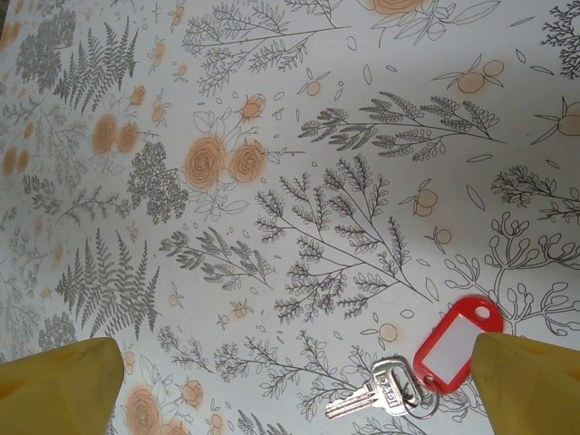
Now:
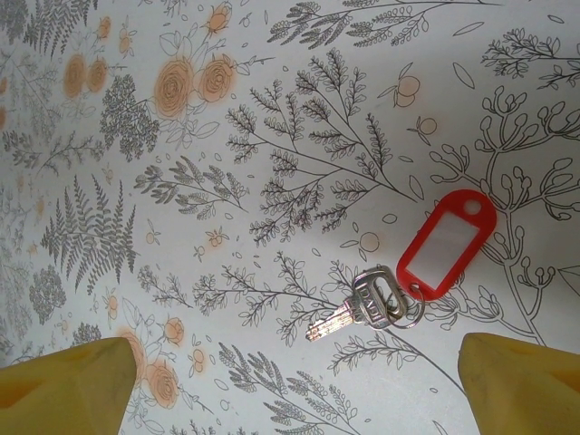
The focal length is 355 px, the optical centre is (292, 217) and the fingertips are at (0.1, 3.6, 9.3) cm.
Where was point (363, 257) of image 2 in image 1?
[382, 346]
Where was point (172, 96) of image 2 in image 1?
[203, 170]
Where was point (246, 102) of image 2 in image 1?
[276, 188]
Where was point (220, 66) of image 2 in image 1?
[252, 151]
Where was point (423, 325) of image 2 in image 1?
[437, 416]
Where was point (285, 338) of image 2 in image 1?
[304, 413]
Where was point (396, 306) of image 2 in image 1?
[411, 394]
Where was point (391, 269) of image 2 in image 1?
[407, 360]
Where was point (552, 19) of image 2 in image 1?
[549, 163]
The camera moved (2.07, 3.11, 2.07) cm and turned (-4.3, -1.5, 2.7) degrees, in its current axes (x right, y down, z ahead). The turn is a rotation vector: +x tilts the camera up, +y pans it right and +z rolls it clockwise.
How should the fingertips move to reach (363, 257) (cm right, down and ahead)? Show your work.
Match in image 1: (382, 346)
Lens distortion: small
Corrected for the turn = (382, 346) rotated by (4.3, 1.5, -2.7) degrees = (395, 313)
Shift in y = 313 - 257 = 56 px
Pixels from centre = 313 - 217 = 96 px
Depth = (focal length · move down - pixels from centre · move ahead) / shift = (355 · 3.11 - 96 · 2.07) / 56 = (1104.05 - 198.72) / 56 = 905.33 / 56 = 16.2 cm
Right of the camera = (x - centre x) · depth / focal length = (363 - 292) · 16.2 / 355 = 3.2 cm
Down from the camera = (y - centre y) · depth / focal length = (257 - 217) · 16.2 / 355 = 1.8 cm
From the fingertips = (right, down, depth) - fingertips = (3.2, 1.8, 16.2) - (0.1, 3.6, 9.3) = (3.1, -1.8, 6.9) cm
Would closing now pinch that exact spot? no
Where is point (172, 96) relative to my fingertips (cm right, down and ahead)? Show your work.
Match in image 1: (203, 170)
Lens distortion: small
Corrected for the turn = (203, 170) rotated by (4.3, 1.5, -2.7) degrees = (209, 147)
Shift in y = 147 - 96 = 51 px
Pixels from centre = 147 - 217 = -70 px
Depth = (focal length · move down - pixels from centre · move ahead) / shift = (355 · 3.11 - (-70) · 2.07) / 51 = (1104.05 - (-144.9)) / 51 = 1248.95 / 51 = 24.5 cm
Right of the camera = (x - centre x) · depth / focal length = (172 - 292) · 24.5 / 355 = -8.3 cm
Down from the camera = (y - centre y) · depth / focal length = (96 - 217) · 24.5 / 355 = -8.4 cm
From the fingertips = (right, down, depth) - fingertips = (-8.3, -8.4, 24.5) - (0.1, 3.6, 9.3) = (-8.4, -12.0, 15.2) cm
Would closing now pinch that exact spot? no
